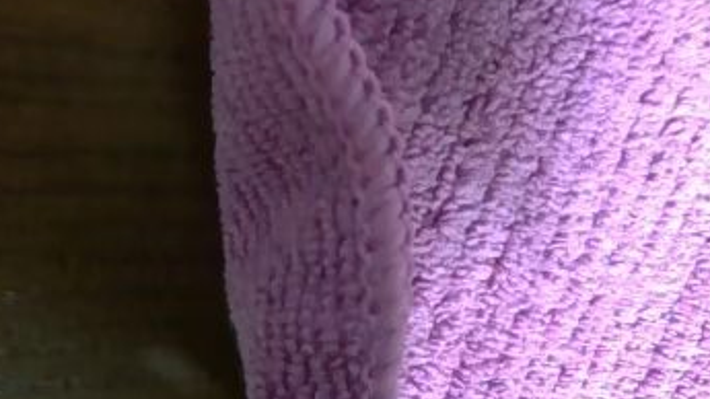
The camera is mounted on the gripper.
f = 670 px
<question>Which has the larger depth value, the surface at [114, 77] or the surface at [632, 262]? Use a full sentence.</question>
<answer>Between the surface at [114, 77] and the surface at [632, 262], the one lying at greater depth is the surface at [632, 262].</answer>
<question>Say the depth of the surface at [422, 260]. Use a full sentence.</question>
<answer>The range from the camera to the surface at [422, 260] is 9.8 cm.</answer>
<question>Need depth of the surface at [221, 93] from the camera. Use a full sentence.</question>
<answer>The z-distance from the camera to the surface at [221, 93] is 7.1 cm.</answer>
<question>In the actual world, the surface at [422, 260] is how far from the surface at [221, 93]? Use a full sentence.</question>
<answer>The segment joining the surface at [422, 260] and the surface at [221, 93] has a length of 4.1 cm.</answer>
<question>Depth to the surface at [210, 167], please. Use a full sentence.</question>
<answer>The camera's distance to the surface at [210, 167] comes out to 7.4 cm.</answer>
